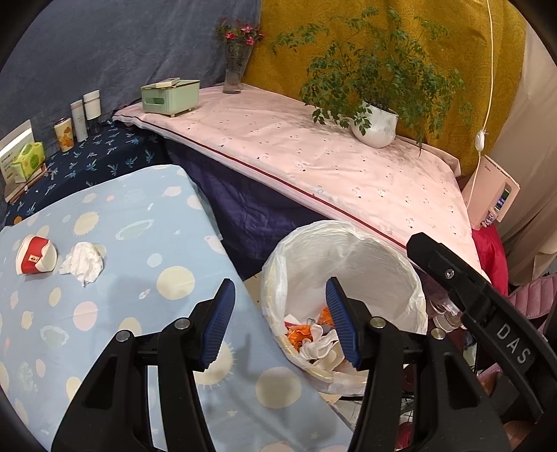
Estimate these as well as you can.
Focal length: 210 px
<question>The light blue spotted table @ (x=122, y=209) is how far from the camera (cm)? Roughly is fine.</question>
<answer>32 cm.</answer>
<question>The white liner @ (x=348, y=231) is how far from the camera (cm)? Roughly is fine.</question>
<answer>34 cm.</answer>
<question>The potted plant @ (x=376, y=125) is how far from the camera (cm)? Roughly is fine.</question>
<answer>57 cm.</answer>
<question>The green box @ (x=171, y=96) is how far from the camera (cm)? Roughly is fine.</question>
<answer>52 cm.</answer>
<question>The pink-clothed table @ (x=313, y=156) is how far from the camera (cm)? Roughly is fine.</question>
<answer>49 cm.</answer>
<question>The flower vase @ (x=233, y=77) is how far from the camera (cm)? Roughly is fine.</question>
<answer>89 cm.</answer>
